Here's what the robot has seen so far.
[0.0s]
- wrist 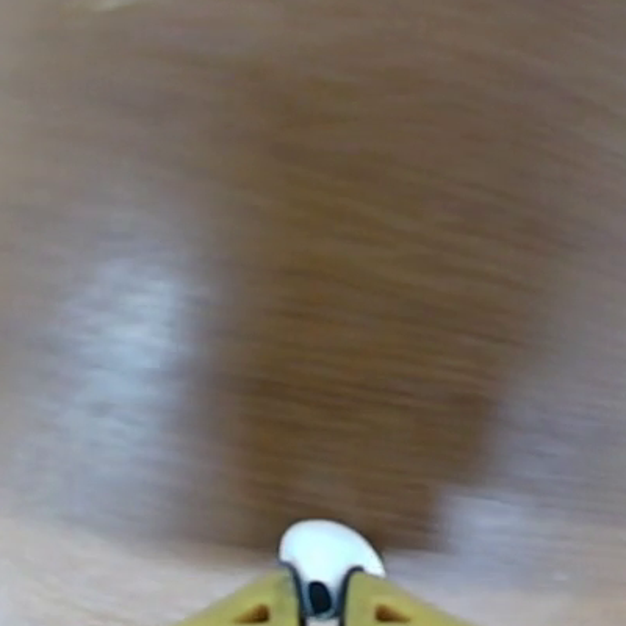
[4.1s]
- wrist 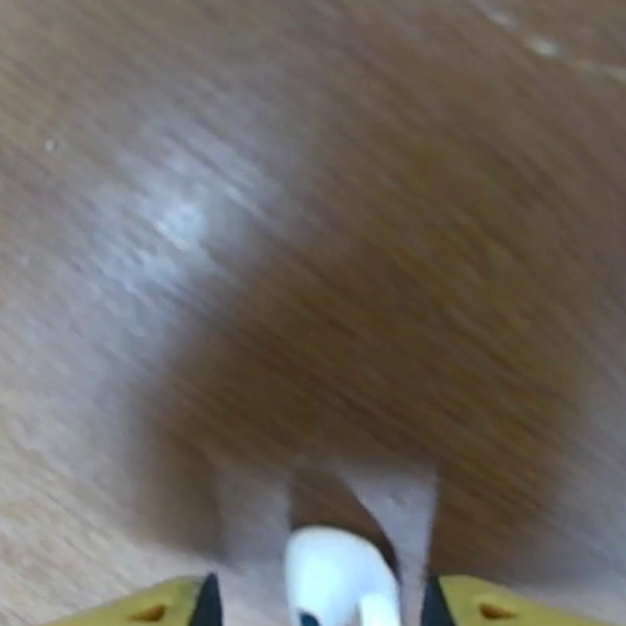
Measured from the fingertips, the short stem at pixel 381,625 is 0.9 centimetres away.
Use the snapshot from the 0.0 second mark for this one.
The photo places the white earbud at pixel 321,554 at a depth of 9.6 centimetres.
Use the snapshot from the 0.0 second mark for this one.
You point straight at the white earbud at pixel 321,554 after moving 0.4 centimetres left and 0.2 centimetres up.
